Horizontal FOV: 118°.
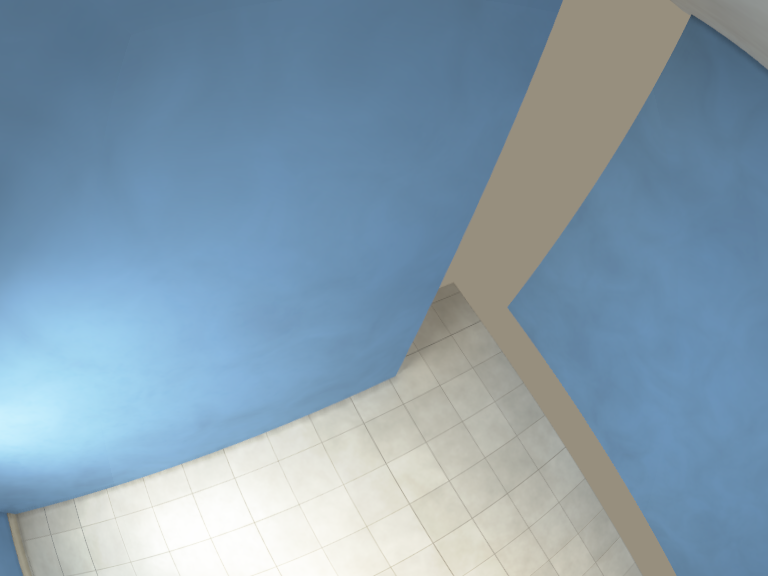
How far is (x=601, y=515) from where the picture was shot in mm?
2067

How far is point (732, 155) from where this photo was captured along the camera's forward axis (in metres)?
1.105

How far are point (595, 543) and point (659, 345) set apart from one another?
1501 mm

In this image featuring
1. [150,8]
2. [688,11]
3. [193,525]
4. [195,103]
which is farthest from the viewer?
[193,525]

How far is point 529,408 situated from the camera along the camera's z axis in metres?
2.513

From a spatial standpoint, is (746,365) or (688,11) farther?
(746,365)

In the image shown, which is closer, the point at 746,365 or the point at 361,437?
the point at 746,365

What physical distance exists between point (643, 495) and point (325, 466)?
238.2 cm

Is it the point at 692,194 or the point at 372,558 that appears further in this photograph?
the point at 372,558

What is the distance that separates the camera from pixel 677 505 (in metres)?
1.764

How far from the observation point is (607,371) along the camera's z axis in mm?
2212

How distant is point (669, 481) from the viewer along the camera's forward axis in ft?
5.995

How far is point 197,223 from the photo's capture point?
2.364ft

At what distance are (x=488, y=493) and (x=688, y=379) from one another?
4.745 feet

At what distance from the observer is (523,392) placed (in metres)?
2.582

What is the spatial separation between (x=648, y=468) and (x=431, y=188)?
2.550 m

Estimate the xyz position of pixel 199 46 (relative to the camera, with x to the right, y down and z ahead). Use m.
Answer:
(-0.282, -0.370, 0.441)

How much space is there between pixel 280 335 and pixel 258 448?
122.4cm

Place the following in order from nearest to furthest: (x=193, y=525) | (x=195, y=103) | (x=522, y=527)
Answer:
(x=195, y=103) < (x=193, y=525) < (x=522, y=527)

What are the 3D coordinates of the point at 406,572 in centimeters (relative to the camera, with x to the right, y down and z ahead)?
(13.4, 169.0, 177.5)

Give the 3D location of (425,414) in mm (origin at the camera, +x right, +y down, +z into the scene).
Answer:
(277, 844, 2391)

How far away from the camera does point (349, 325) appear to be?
1.499 meters

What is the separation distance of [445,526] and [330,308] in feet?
5.422
